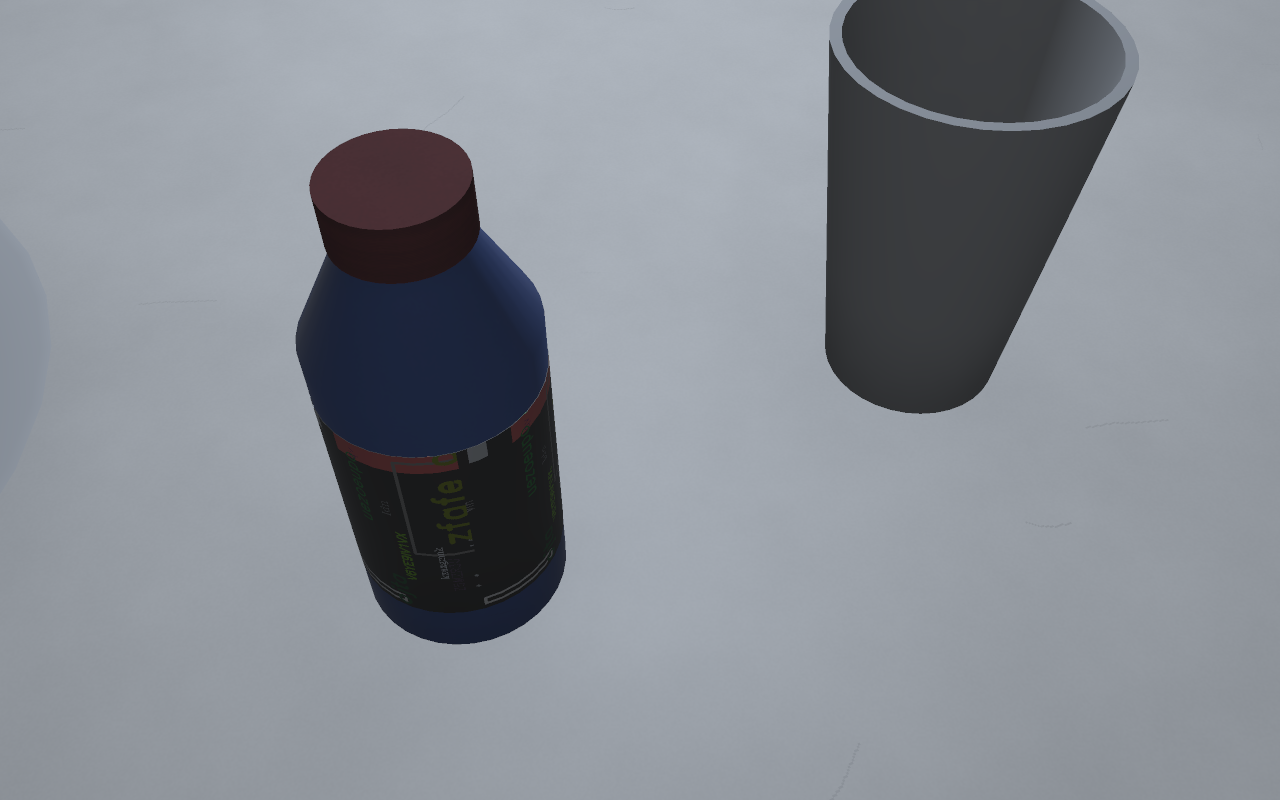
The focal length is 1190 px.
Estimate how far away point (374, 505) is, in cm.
25.8
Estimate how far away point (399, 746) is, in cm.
27.9
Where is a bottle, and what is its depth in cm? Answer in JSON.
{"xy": [432, 391], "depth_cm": 23.0}
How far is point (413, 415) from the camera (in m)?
0.232
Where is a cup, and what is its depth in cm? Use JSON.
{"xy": [952, 186], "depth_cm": 27.4}
